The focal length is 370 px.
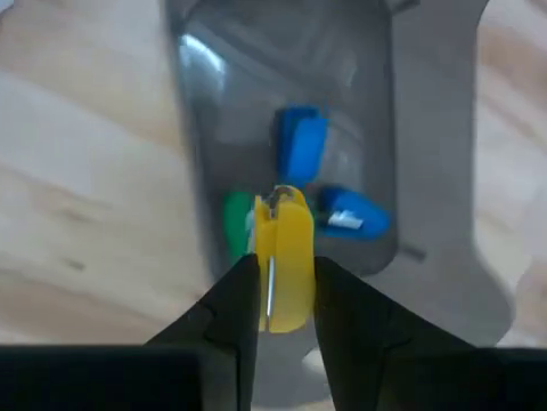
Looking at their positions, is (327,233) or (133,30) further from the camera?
(327,233)

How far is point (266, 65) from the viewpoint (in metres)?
0.204

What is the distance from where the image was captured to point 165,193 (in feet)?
0.677

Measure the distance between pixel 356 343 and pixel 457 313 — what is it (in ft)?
0.473

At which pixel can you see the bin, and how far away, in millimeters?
[433, 137], 237 millimeters

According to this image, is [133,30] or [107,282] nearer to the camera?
[133,30]

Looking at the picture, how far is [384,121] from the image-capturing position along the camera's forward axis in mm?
226

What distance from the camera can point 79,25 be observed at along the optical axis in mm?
178

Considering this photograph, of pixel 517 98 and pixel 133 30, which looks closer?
pixel 133 30

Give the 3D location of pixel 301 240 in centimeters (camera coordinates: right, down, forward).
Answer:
(0.8, 1.0, 10.4)

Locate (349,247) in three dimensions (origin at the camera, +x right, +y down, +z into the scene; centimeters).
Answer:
(4.8, 2.7, 24.0)

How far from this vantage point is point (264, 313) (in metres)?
0.103

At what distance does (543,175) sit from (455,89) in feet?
0.320

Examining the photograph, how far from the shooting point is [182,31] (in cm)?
19.0

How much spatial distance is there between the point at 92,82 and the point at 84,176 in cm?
4.9

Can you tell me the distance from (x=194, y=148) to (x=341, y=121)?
8.8cm

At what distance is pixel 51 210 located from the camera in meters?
0.193

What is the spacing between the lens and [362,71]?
0.217 m
